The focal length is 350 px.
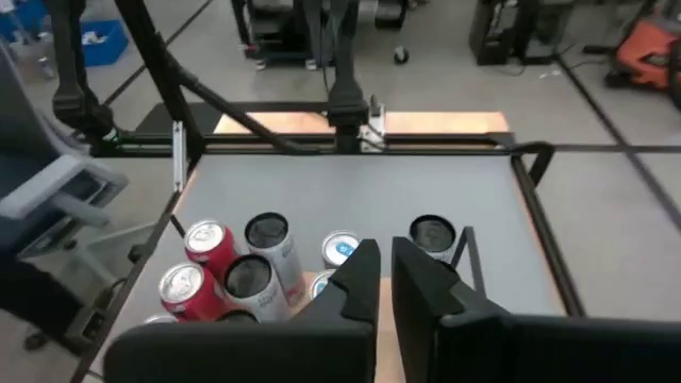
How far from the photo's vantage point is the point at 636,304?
136.5 centimetres

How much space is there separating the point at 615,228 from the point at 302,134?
1.635 m

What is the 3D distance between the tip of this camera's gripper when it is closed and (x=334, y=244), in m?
0.322

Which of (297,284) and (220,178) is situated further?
(220,178)

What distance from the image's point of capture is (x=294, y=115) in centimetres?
92.0

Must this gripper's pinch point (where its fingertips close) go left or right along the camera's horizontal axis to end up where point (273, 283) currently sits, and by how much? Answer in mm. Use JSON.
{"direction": "left", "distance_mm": 85}

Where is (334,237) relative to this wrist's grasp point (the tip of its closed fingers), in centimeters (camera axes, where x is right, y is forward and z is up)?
(-1.9, 32.5, -3.7)

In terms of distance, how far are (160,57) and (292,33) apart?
7.887ft

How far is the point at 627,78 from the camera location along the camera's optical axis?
2.415 metres

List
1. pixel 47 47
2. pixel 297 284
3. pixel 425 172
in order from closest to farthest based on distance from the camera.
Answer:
pixel 297 284, pixel 425 172, pixel 47 47

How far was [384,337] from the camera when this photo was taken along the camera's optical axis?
1.570ft

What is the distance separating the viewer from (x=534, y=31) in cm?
265.0

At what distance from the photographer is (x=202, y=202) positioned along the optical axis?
2.350ft

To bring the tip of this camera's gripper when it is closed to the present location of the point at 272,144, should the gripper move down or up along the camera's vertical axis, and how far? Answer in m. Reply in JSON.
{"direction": "up", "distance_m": 0.132}

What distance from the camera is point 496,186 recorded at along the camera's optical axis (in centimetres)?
70.7

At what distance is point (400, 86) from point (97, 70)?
103.69 inches

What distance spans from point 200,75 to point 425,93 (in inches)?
71.71

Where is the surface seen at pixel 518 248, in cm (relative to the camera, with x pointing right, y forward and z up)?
(31.6, 60.7, -9.7)

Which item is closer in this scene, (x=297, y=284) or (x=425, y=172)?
(x=297, y=284)

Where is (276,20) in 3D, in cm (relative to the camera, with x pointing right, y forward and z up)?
(-51.3, 270.0, 136.7)

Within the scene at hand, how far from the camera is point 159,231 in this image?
67.3 centimetres

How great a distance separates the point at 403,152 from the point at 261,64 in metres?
2.488

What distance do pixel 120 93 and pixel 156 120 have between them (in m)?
0.598

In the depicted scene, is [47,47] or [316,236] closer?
[316,236]

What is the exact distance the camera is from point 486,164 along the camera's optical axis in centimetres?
75.3

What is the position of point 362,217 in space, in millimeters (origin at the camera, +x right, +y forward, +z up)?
(41, 668, -46)

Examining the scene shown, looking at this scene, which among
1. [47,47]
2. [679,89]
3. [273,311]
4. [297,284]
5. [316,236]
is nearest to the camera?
[273,311]
